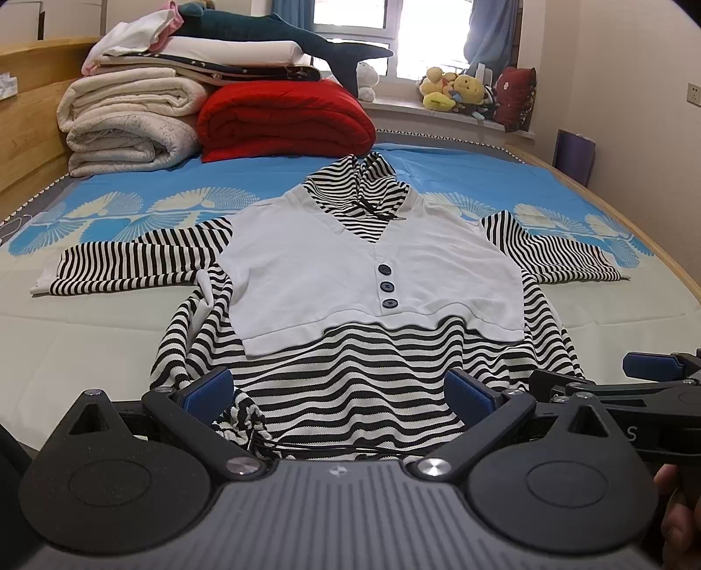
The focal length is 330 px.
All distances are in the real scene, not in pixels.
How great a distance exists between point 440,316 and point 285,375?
20.7 cm

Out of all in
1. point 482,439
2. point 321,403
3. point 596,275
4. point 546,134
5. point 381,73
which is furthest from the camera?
point 381,73

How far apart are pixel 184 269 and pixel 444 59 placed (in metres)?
2.362

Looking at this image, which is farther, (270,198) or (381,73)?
(381,73)

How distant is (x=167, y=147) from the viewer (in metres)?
0.846

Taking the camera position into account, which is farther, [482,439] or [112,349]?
[112,349]

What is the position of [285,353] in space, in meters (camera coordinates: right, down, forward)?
(-0.067, 0.065, 0.347)

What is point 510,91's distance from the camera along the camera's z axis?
1.319 meters

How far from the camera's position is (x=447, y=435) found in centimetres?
27.1

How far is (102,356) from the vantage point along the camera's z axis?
0.329 metres

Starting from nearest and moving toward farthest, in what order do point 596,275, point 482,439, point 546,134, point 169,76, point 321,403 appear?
point 482,439
point 321,403
point 596,275
point 169,76
point 546,134

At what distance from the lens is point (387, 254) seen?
0.529 meters

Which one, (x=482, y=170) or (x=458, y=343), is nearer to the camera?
(x=458, y=343)

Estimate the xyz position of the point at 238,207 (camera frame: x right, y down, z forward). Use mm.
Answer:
(-236, -191, 673)

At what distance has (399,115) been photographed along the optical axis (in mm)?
1405

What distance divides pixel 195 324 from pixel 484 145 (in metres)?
1.655

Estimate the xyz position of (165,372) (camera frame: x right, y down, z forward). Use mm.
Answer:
(-171, 74, 269)

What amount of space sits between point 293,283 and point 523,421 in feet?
1.304

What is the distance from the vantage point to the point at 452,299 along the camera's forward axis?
0.437 metres

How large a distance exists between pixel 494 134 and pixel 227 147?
1328 mm

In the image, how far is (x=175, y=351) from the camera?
0.286 meters

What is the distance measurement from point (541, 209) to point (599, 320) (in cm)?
49.6

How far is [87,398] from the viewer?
74 mm
